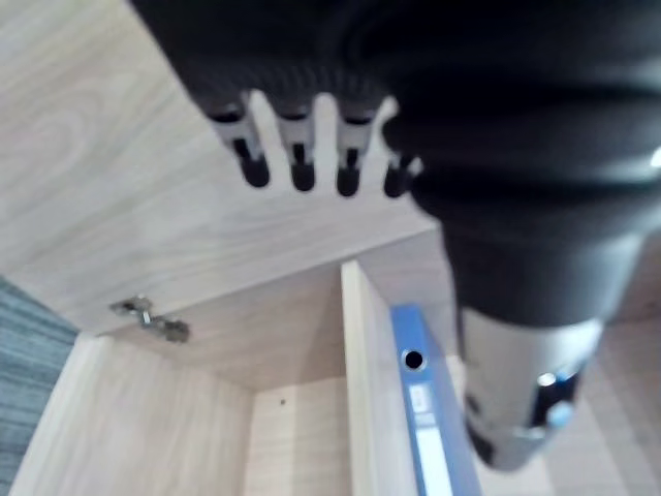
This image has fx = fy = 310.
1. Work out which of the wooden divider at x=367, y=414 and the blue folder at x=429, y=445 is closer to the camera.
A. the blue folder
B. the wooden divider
B.
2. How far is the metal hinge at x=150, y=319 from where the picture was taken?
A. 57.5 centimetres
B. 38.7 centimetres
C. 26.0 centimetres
B.
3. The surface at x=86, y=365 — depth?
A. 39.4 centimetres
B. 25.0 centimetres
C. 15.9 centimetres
A.
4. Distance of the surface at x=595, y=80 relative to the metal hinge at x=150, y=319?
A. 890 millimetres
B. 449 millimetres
B.
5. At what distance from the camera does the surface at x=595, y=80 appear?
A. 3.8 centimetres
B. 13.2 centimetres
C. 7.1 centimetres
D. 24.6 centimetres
A.
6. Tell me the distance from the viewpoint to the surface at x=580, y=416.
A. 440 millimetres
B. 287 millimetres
A.
